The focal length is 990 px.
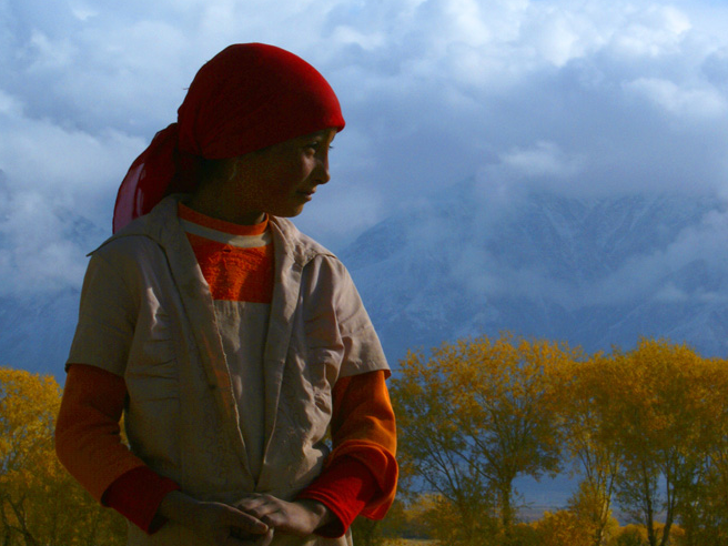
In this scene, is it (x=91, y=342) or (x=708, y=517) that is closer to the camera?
(x=91, y=342)

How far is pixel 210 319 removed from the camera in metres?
2.25

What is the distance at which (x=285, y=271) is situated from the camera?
7.90ft

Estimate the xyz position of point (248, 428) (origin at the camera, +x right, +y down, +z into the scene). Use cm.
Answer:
(-26, 35, 224)

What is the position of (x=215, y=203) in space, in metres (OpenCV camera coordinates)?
(-0.36, -0.17, 2.48)

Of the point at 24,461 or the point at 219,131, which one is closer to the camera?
the point at 219,131

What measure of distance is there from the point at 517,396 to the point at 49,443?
21517mm

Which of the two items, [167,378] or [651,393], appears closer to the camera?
[167,378]

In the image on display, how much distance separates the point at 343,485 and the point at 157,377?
48cm

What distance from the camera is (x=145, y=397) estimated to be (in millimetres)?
2202

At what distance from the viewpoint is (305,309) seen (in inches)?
94.5

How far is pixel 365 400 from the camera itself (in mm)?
2418

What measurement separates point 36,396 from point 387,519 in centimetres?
1799

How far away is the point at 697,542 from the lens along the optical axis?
1779 inches

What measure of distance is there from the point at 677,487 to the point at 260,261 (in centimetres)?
4686

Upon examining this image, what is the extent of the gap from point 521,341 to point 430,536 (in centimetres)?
1091

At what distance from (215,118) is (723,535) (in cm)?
4748

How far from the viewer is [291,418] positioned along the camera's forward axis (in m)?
2.28

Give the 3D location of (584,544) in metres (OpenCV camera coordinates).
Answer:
(9.75, 12.04, 43.02)

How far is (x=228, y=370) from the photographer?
224cm

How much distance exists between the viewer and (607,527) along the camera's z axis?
45.9 meters
